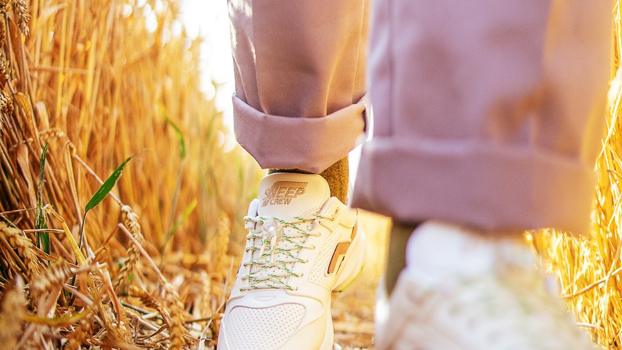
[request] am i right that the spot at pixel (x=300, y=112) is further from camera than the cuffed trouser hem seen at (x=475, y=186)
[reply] Yes
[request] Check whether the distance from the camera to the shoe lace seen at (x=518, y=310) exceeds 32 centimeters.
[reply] Yes
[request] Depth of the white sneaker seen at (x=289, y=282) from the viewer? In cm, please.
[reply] ~91.0 centimeters
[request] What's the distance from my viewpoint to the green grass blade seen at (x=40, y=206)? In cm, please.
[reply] ~82.7 centimeters
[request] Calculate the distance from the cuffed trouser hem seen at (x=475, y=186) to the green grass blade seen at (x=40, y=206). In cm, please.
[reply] ~41.4 centimeters
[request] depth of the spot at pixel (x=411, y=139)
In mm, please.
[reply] ~657 millimeters
